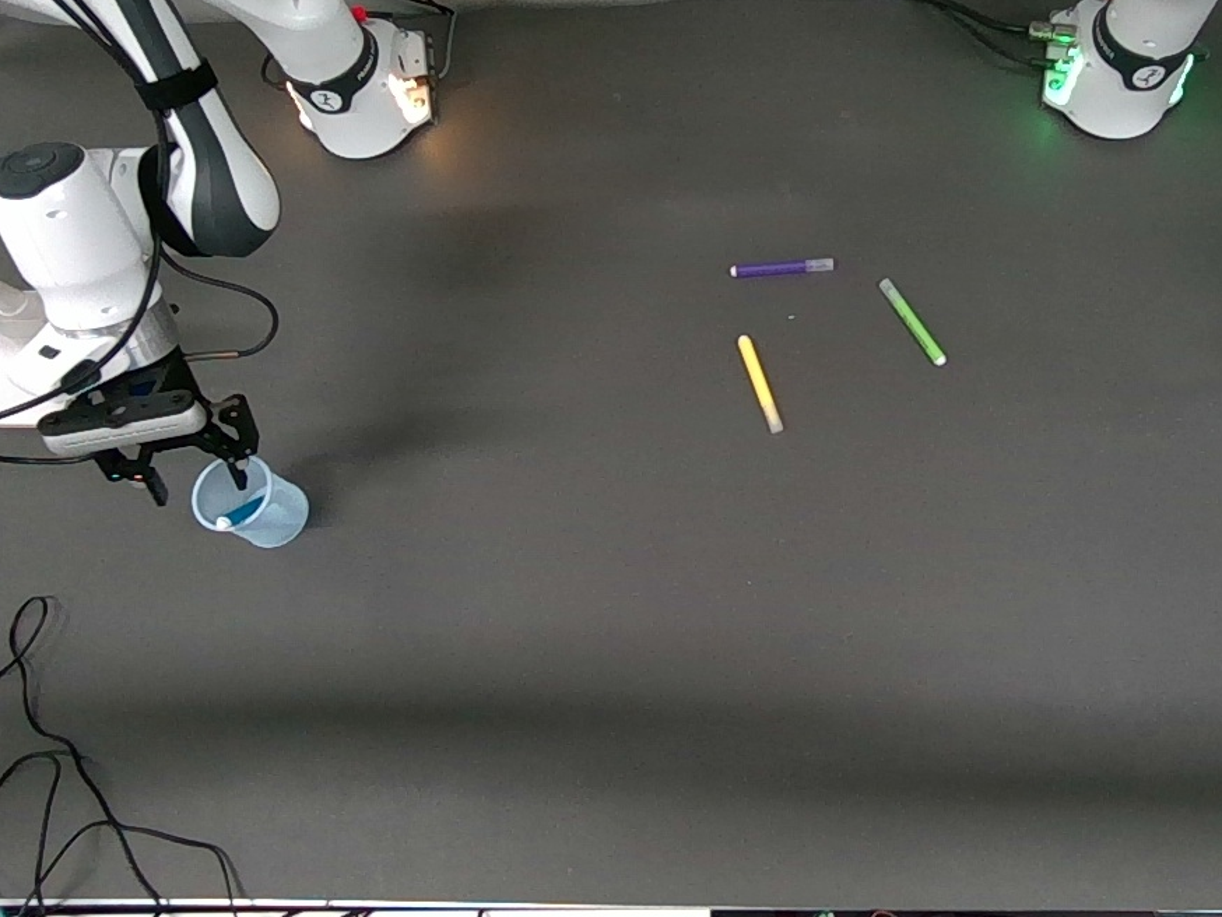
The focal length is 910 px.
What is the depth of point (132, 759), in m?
0.999
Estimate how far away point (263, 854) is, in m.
0.964
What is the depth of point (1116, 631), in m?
1.002
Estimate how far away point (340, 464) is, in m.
1.108
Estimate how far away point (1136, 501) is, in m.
1.053
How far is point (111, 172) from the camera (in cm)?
76.2
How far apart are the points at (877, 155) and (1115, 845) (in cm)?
86.7
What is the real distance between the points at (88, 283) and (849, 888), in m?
0.887
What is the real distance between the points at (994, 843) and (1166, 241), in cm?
76.2
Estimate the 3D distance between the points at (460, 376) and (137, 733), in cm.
52.9
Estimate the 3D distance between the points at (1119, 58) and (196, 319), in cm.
121.7
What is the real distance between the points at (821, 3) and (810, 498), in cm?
74.0
